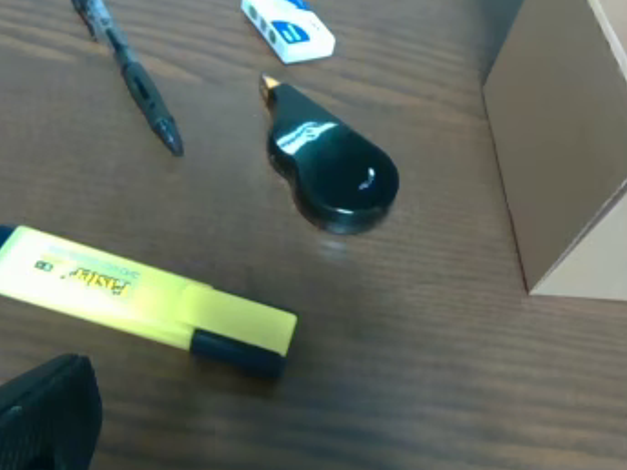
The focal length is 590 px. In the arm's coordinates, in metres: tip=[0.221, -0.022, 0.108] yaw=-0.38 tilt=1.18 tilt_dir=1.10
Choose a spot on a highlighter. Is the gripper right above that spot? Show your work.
Highlighter: at (124, 294)
Going straight down, the gripper lands: below the picture
Error right in the picture ≈ -0.062 m
Error up in the picture ≈ 0.068 m
Picture right, in the arm's axes = (cos(yaw), sin(yaw)) = (cos(-0.38), sin(-0.38)) = (0.929, -0.371)
Picture up, in the arm's axes = (-sin(yaw), cos(yaw)) = (0.371, 0.929)
Move = error right × picture right + error up × picture up = -0.062 × (0.929, -0.371) + 0.068 × (0.371, 0.929) = (-0.032, 0.086) m
Goal = tip + move = (0.221, -0.022) + (-0.032, 0.086) = (0.189, 0.064) m
Distance to move = √((-0.032)² + 0.086²) = 0.092 m
Lined up (within 0.02 m)? 0.092 ≥ 0.02, so no
